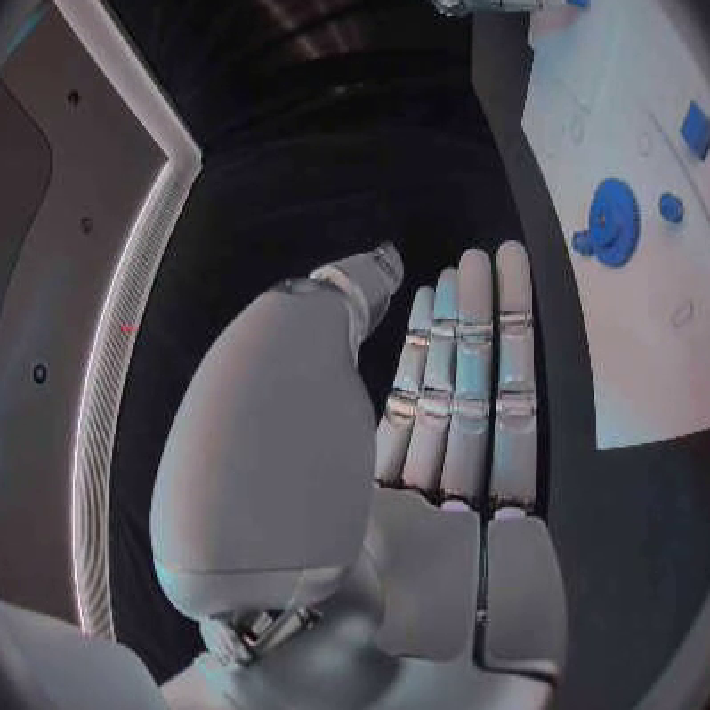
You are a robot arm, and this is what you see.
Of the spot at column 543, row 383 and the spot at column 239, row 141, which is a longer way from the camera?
the spot at column 239, row 141
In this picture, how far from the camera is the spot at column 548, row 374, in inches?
~10.9 inches
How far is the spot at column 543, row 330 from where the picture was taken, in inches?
~11.5 inches
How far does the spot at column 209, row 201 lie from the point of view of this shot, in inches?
~41.0 inches
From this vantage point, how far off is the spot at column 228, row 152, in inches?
~44.4 inches
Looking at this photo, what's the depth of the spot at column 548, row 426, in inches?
~10.5 inches
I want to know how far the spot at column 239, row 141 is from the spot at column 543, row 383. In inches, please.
~64.5 inches
